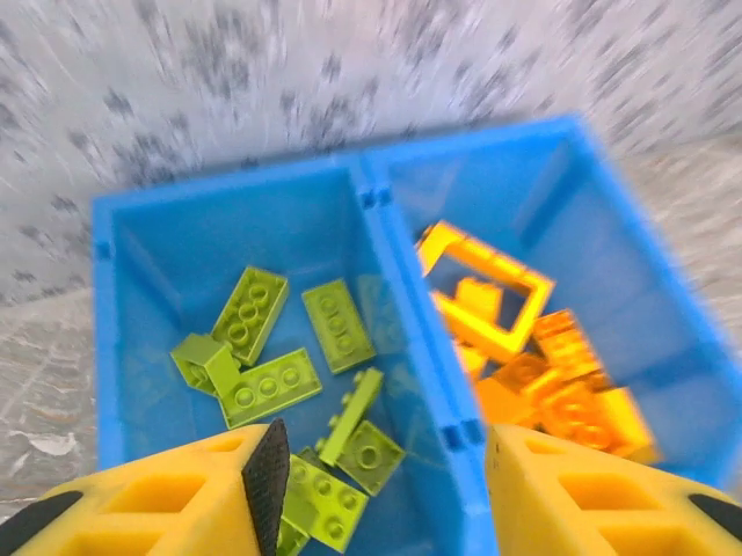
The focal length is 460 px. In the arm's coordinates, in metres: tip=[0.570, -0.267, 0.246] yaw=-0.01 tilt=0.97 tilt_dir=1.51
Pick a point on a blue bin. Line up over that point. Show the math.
Blue bin: at (106, 348)
Going straight down, the gripper lands at: (355, 506)
Error right in the picture ≈ -0.120 m
Error up in the picture ≈ 0.060 m
Picture right, in the arm's axes = (cos(yaw), sin(yaw)) = (cos(-0.01), sin(-0.01)) = (1.000, -0.010)
Picture up, in the arm's axes = (-sin(yaw), cos(yaw)) = (0.010, 1.000)
Move = error right × picture right + error up × picture up = -0.120 × (1.000, -0.010) + 0.060 × (0.010, 1.000) = (-0.119, 0.061) m
New position = tip + move = (0.570, -0.267) + (-0.119, 0.061) = (0.451, -0.206) m
Distance to move = √((-0.119)² + 0.061²) = 0.134 m
Lined up already (within 0.02 m)? 0.134 ≥ 0.02, so no
